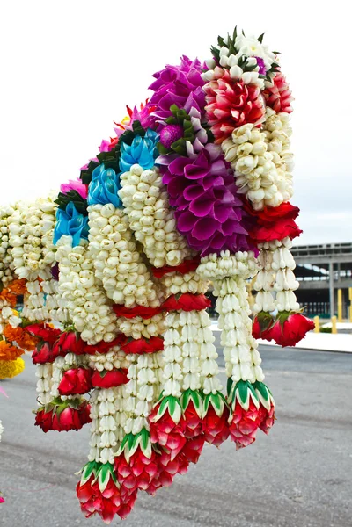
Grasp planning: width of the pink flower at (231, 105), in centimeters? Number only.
5.1
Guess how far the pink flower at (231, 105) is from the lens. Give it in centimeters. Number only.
57.6
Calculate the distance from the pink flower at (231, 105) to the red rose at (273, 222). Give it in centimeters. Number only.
9.8
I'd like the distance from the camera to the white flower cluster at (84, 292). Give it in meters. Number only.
0.642
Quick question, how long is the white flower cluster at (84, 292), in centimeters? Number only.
9.9
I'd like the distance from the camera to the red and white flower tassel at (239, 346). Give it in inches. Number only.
23.3
